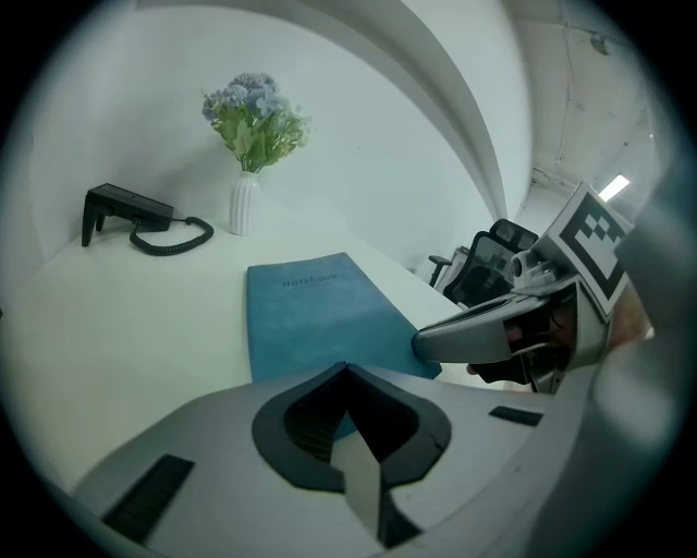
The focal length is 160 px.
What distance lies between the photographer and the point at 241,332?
0.133m

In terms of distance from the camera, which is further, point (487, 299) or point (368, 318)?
point (487, 299)

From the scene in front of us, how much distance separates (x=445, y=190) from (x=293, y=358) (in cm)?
110.4

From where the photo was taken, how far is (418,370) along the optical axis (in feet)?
0.408

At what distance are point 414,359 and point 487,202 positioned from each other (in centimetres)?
208.6

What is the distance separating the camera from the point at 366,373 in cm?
9.3

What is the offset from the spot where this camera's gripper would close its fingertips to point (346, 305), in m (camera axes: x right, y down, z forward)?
(-0.009, -0.024, 0.067)

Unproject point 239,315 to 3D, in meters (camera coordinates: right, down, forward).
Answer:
(-0.111, 0.037, 0.147)

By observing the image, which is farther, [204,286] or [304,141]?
[304,141]

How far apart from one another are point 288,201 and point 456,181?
1024 millimetres

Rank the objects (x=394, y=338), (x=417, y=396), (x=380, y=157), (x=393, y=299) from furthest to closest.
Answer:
(x=380, y=157)
(x=393, y=299)
(x=394, y=338)
(x=417, y=396)

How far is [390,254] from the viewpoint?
844 mm

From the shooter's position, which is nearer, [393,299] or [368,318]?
[368,318]

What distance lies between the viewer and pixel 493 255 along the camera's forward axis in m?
0.914

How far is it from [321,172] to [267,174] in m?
0.158

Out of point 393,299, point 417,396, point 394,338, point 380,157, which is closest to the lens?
point 417,396

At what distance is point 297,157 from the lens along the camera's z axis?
1.216 ft

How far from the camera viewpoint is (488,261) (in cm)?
93.8

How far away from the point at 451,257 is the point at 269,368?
172.1 cm

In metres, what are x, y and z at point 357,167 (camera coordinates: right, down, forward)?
(0.032, -0.370, 0.479)

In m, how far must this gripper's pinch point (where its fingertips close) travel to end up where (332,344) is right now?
0.038

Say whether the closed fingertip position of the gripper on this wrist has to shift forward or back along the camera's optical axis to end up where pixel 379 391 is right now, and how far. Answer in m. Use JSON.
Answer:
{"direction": "back", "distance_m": 0.038}

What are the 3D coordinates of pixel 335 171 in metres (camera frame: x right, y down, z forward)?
(-0.037, -0.332, 0.452)

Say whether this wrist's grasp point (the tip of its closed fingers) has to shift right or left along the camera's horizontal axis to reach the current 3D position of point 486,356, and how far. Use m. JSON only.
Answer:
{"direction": "right", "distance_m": 0.080}

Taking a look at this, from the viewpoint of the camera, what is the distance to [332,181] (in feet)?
1.532

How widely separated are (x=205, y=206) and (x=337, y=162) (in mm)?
385

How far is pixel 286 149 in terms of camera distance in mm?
248
